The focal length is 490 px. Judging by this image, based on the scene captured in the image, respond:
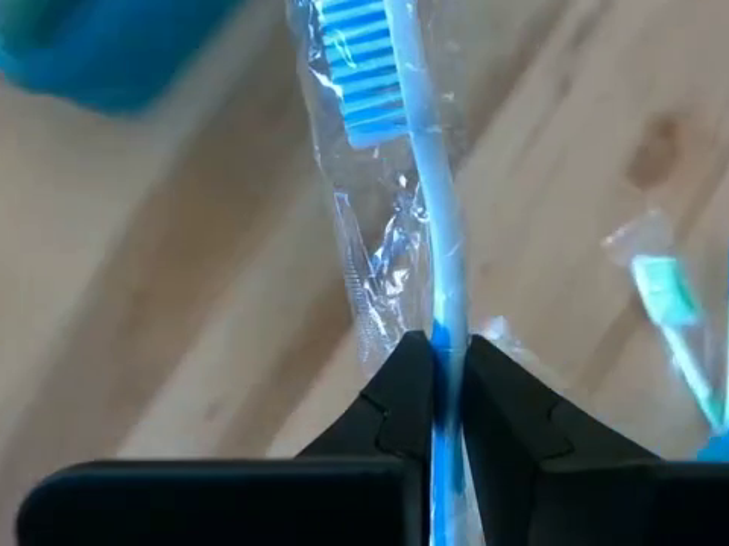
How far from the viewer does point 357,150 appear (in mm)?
183

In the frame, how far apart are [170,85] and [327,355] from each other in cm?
11.1

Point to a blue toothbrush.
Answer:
(445, 232)

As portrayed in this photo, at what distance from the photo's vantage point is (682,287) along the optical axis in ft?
0.620

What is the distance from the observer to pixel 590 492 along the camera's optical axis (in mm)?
42

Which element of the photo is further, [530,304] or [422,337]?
[530,304]

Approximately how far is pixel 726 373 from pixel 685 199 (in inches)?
2.95

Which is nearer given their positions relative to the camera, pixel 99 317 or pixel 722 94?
pixel 99 317

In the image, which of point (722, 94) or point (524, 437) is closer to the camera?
point (524, 437)

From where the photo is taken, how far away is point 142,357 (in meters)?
0.177

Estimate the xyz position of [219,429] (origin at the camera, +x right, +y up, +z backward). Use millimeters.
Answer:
(-52, -57, -180)

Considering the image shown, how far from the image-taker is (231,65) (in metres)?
0.179

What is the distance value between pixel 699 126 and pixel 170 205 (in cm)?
21.3

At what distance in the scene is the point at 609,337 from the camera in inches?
7.62

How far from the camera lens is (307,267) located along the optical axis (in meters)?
0.182

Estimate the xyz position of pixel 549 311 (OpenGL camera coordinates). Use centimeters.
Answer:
(7.4, -1.5, -19.1)

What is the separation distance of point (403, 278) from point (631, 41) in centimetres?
13.5

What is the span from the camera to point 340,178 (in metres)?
0.183
